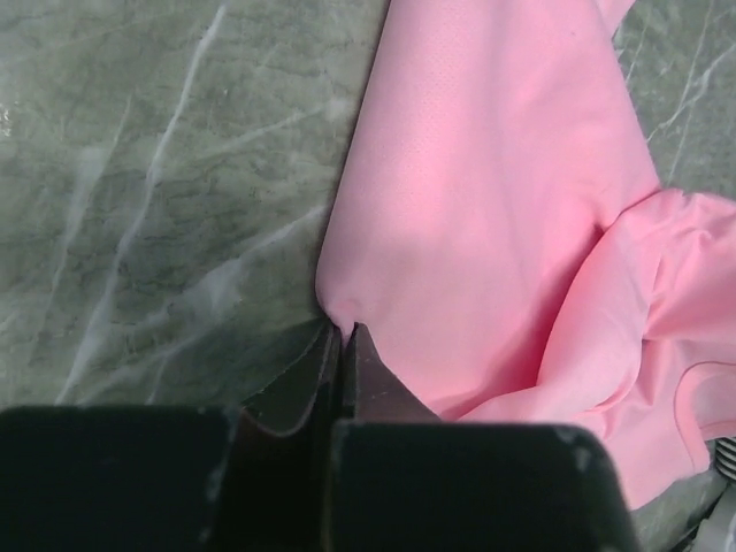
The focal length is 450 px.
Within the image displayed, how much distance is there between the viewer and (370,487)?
30mm

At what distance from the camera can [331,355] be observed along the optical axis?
0.369 ft

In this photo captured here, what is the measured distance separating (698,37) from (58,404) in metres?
0.413

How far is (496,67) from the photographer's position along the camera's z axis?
0.163m

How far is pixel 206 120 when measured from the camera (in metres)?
0.119

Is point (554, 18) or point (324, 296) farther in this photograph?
point (554, 18)

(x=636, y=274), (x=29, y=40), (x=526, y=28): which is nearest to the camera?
(x=29, y=40)

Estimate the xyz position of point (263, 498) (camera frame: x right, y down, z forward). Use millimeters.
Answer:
(-11, 23, 48)

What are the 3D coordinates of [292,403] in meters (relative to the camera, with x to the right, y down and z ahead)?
(-0.013, 0.022, 0.081)

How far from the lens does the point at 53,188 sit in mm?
101

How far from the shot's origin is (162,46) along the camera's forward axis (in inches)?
4.32

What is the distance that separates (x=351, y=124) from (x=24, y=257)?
0.097 metres

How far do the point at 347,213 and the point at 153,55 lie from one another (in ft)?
0.221

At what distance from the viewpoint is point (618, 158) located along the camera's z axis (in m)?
0.224

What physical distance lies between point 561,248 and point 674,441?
0.607 feet

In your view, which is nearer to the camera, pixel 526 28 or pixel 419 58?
pixel 419 58

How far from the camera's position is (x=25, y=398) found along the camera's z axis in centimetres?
10.4
